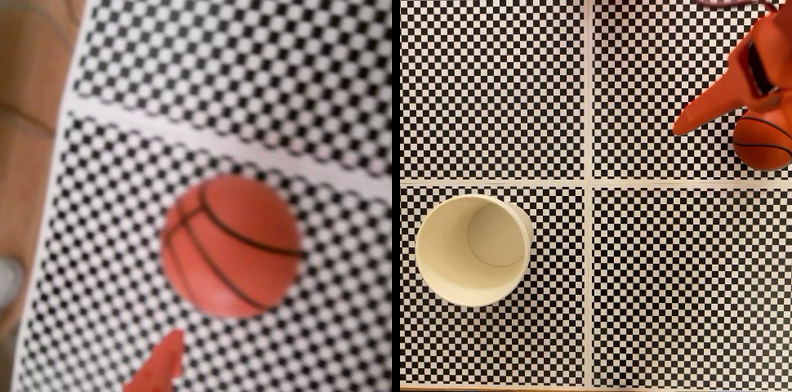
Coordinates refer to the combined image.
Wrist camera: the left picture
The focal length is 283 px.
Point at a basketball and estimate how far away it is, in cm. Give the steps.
Position in the image: (230, 245)
Opposite edges: (231, 174), (231, 316)
Apparent size = 316 - 174 = 142 px
Physical size ≈ 5.5 cm
Distance from the camera = focal length × physical size / apparent size = 283 × 5.5 / 142 = 11.0 cm
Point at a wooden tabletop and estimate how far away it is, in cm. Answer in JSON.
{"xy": [10, 163], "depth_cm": 93.2}
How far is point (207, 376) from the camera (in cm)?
17.4
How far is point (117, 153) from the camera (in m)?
0.164
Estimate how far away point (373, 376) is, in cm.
15.9
